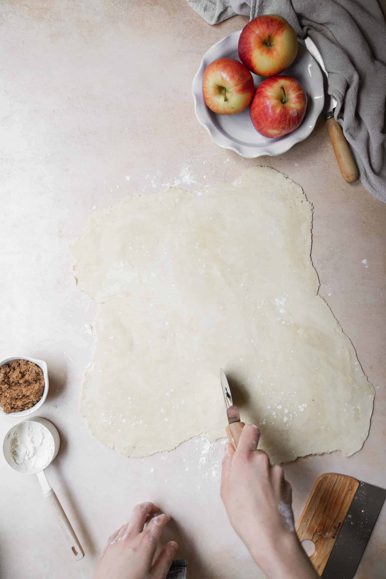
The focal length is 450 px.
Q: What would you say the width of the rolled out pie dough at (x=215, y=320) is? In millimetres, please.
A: About 427 millimetres across.
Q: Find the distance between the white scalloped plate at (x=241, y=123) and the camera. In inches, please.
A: Around 24 inches.
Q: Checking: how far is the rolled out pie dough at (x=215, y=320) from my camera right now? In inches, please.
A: I'd say 24 inches.
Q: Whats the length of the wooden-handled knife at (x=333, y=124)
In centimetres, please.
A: It measures roughly 21 centimetres.
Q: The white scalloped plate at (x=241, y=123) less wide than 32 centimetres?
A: yep
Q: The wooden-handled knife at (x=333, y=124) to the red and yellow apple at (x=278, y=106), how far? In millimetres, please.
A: Straight line: 99 millimetres.
